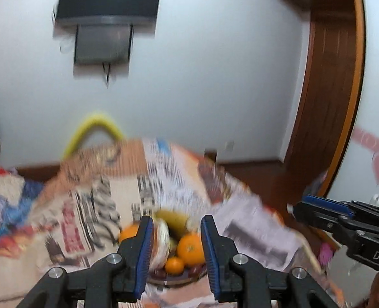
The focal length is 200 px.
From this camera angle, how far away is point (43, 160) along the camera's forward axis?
127.4cm

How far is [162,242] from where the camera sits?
1.013ft

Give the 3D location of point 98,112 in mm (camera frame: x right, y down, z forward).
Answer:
(-669, -318, 1348)

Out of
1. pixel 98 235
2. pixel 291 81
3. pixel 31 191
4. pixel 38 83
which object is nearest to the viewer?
pixel 98 235

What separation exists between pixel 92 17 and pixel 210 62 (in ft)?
3.266

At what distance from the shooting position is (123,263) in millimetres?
69

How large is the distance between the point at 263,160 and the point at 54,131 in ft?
7.246

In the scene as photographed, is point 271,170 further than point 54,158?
Yes

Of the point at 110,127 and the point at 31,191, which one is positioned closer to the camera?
the point at 31,191

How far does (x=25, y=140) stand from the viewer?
1.147 meters

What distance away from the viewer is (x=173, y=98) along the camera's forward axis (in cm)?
155.2

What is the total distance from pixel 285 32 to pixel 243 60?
0.710 meters

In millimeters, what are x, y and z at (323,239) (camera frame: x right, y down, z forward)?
(994, 594, 1110)

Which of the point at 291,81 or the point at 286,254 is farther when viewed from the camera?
the point at 291,81

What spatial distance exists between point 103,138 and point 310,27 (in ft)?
8.204

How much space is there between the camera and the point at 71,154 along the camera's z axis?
134.5cm

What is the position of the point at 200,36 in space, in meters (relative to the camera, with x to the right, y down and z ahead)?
(0.102, -0.958, 1.405)

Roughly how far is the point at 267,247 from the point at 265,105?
5.993ft

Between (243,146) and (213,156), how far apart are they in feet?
3.476

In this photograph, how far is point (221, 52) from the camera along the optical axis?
1.528 metres

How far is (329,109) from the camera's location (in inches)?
64.82

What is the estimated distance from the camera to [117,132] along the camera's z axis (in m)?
1.454

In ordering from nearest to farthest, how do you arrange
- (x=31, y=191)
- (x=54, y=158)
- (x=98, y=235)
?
(x=98, y=235), (x=31, y=191), (x=54, y=158)
